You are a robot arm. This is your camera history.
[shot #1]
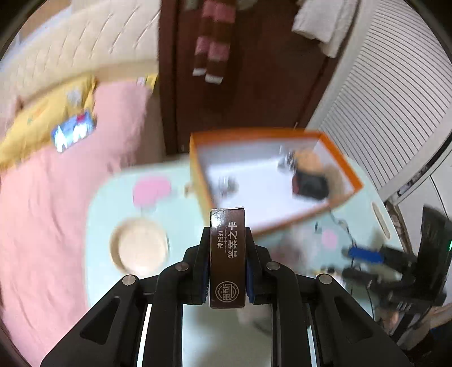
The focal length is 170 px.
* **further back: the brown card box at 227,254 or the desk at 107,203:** the desk
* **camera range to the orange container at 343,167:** 24.6 centimeters
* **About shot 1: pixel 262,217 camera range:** 23.0 centimeters
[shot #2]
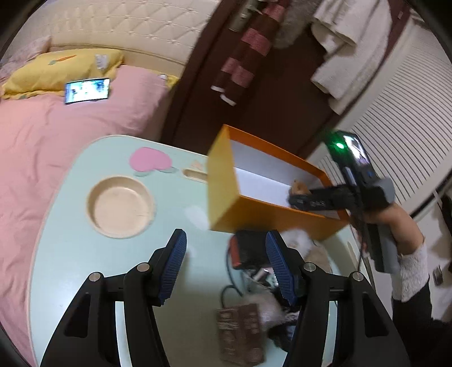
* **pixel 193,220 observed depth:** 19.3 centimeters
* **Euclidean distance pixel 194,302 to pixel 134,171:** 16.5 centimeters
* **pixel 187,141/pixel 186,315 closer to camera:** pixel 186,315
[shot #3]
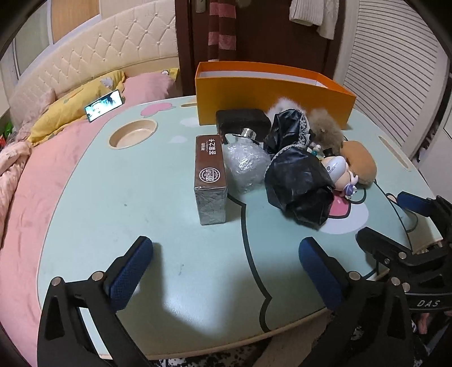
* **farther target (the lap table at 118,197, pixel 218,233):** the lap table at 118,197
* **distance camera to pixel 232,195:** 14.4 centimeters
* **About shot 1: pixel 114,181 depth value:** 23.2 centimeters
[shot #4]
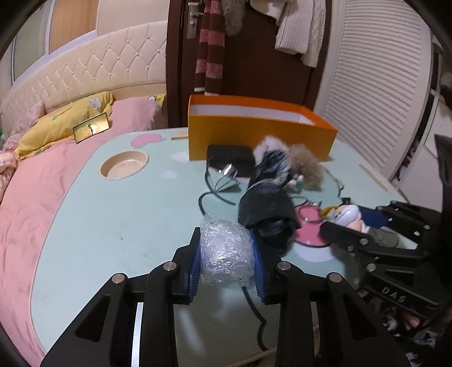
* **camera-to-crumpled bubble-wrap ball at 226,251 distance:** 9.6 centimeters
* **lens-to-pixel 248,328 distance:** 8.9 centimeters
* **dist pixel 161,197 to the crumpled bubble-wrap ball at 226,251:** 11.3 centimeters
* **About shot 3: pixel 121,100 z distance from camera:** 52.0 centimeters
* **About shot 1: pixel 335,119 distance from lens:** 69.7 centimeters
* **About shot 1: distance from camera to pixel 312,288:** 6.2 centimeters
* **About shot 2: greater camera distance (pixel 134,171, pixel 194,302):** pixel 134,171
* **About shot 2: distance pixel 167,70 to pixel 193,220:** 73.7 centimeters
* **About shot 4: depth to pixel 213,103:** 30.2 centimeters
